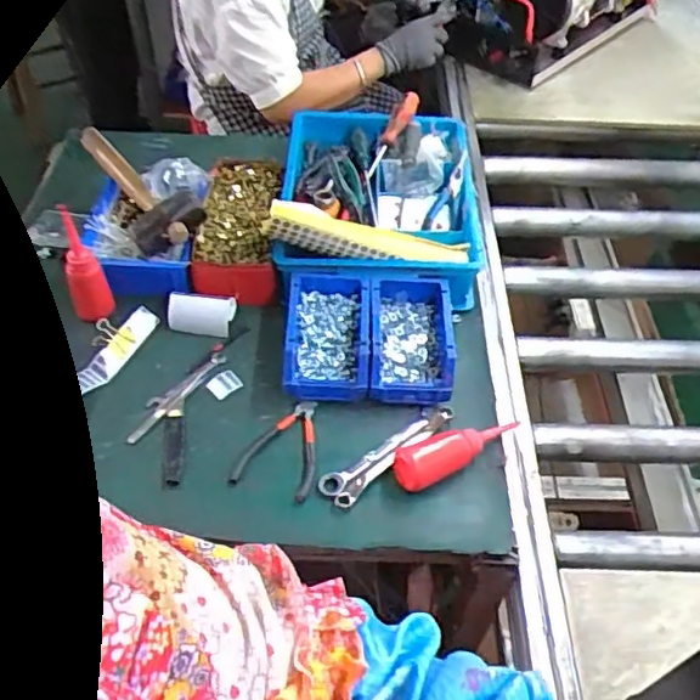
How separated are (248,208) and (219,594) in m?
0.762

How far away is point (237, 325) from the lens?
3.064 feet

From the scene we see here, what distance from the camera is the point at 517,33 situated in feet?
4.644

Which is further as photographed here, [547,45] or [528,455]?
[547,45]

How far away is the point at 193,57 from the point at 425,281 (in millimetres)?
742

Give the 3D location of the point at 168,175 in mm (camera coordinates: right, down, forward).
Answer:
(-237, -227, 912)

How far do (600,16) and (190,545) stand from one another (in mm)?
1500

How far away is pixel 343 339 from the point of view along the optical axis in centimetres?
87.9

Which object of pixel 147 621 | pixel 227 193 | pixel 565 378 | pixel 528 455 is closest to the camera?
pixel 147 621

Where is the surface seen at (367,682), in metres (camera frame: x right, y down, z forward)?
(0.008, 0.156, 0.329)

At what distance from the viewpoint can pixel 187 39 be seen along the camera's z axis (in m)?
1.290

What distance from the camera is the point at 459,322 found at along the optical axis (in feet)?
3.116

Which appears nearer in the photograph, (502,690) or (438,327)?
(502,690)

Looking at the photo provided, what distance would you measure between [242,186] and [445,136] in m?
0.334

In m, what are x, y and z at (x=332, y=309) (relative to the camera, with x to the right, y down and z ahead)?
(-0.022, -0.052, 0.893)

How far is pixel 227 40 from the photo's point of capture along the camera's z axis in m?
1.196

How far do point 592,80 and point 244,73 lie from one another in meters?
0.687

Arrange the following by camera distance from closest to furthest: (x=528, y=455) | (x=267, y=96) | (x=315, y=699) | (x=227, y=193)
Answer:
(x=315, y=699), (x=528, y=455), (x=227, y=193), (x=267, y=96)

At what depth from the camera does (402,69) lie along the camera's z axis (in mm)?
1301

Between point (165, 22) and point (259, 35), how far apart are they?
0.596 meters

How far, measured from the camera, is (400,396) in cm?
83.9

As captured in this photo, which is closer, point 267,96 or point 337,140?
point 337,140

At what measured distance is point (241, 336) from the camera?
91.0cm
